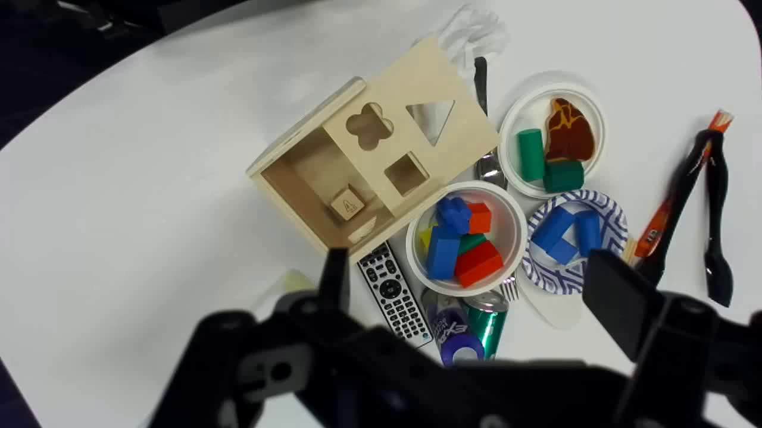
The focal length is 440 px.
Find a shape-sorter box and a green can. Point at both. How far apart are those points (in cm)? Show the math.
Shape-sorter box: at (333, 184), depth: about 55.9 cm
Green can: at (488, 321), depth: about 58.8 cm
Difference in the image plane: about 27.5 cm
Depth difference = 58.8 - 55.9 = 2.9 cm
Straight-line distance = sqrt(difference in the image plane^2 + depth difference^2) = sqrt(27.5^2 + 2.9^2) = 27.7 cm
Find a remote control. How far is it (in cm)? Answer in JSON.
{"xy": [394, 293], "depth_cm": 61.9}
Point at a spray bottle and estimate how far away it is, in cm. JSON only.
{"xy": [449, 327], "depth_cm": 52.5}
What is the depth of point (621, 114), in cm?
58.0
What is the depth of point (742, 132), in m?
0.606
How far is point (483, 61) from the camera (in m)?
0.534
